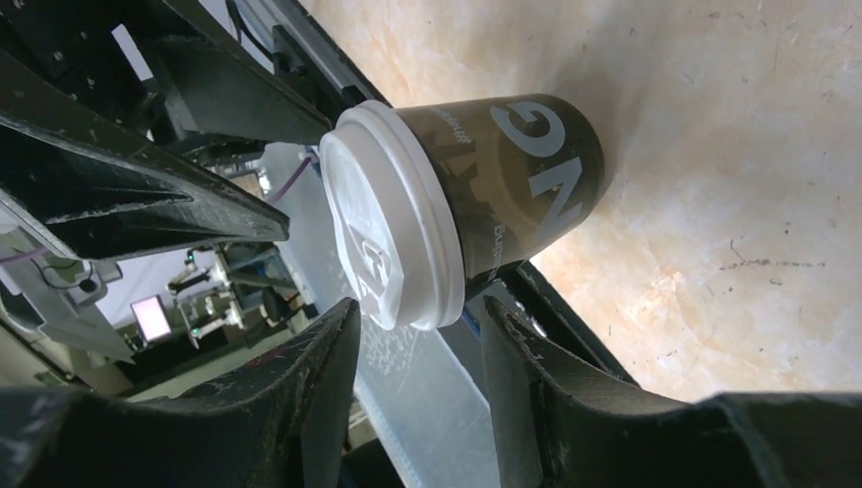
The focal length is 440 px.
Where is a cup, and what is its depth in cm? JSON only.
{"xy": [462, 180], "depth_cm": 13.7}
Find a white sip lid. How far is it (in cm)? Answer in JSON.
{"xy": [396, 234], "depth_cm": 13.5}
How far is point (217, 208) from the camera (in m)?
0.156
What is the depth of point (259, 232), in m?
0.166
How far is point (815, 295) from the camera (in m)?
0.143
